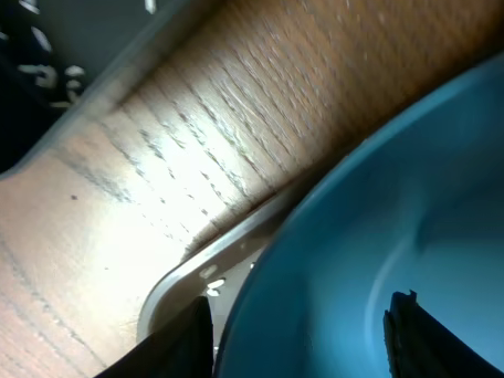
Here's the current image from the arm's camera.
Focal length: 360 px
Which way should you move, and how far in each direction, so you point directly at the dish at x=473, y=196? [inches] 2.2 to the right / 0.9 up
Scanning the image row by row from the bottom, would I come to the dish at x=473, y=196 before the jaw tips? no
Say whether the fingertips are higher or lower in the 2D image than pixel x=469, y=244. lower
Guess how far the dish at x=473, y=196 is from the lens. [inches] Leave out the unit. 4.4
